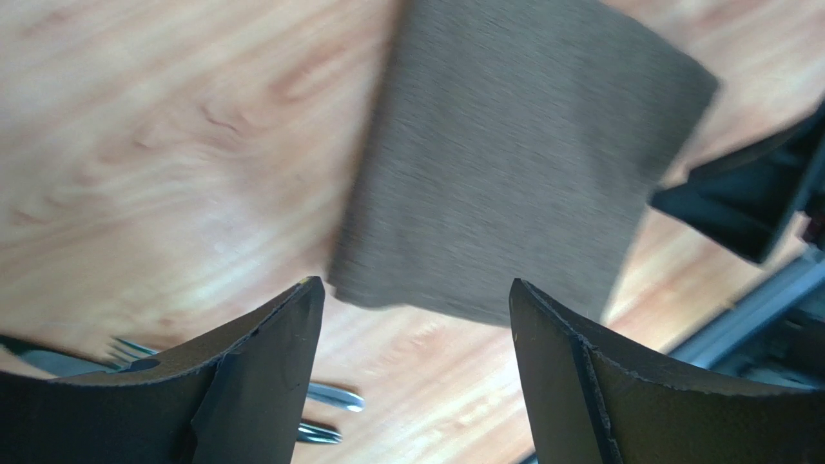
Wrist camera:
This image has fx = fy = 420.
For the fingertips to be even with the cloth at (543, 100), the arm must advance 7 inches.
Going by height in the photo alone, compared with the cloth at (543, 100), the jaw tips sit lower.
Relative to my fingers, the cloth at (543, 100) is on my right.
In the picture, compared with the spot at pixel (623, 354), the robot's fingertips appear higher.
